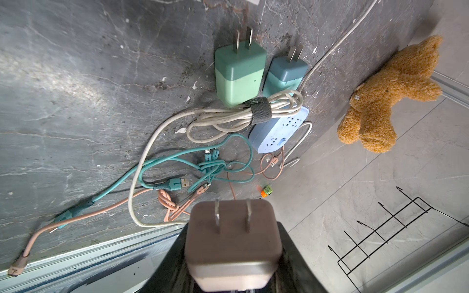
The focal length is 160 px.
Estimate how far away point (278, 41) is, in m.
0.177
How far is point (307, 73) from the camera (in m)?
0.258
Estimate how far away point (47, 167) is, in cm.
12.4
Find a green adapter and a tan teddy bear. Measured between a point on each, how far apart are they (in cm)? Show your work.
Green adapter: pixel (240, 59), depth ≈ 13.2 cm
Tan teddy bear: pixel (403, 79), depth ≈ 41.9 cm
Difference across the image ≈ 43.7 cm
Depth difference = 41.9 - 13.2 = 28.7 cm
Straight-line distance = √(difference across the image² + depth difference²) = √(43.7² + 28.7²) = 52.3 cm
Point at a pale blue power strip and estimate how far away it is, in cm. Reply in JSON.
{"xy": [271, 133], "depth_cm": 25.3}
